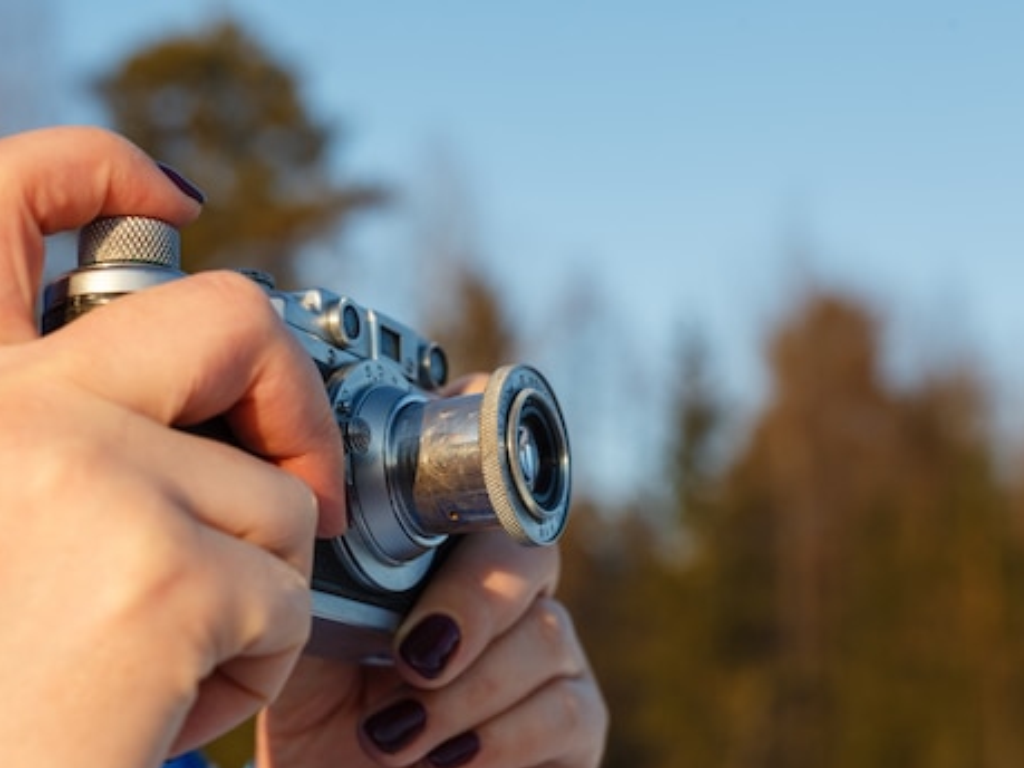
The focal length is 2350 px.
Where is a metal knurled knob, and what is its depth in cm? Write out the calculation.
Location: (128, 242)
Edge pixels: (79, 240), (177, 242)
Apparent size = sqrt((177 - 79)^2 + (242 - 240)^2) = 98 px
Real size ≈ 1.9 cm
Depth = focal length * real size / apparent size = 2350 * 1.9 / 98 = 45.6 cm
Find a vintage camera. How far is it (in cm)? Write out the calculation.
Location: (382, 436)
Edge pixels: (88, 226), (543, 543)
Apparent size = sqrt((543 - 88)^2 + (543 - 226)^2) = 555 px
Real size ≈ 12.0 cm
Depth = focal length * real size / apparent size = 2350 * 12.0 / 555 = 50.8 cm
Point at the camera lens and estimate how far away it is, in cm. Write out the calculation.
Location: (482, 461)
Edge pixels: (358, 485), (565, 445)
Apparent size = sqrt((565 - 358)^2 + (485 - 445)^2) = 211 px
Real size ≈ 4.6 cm
Depth = focal length * real size / apparent size = 2350 * 4.6 / 211 = 51.2 cm
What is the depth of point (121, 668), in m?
0.38
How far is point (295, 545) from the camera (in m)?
0.42
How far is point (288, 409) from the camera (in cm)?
42.8
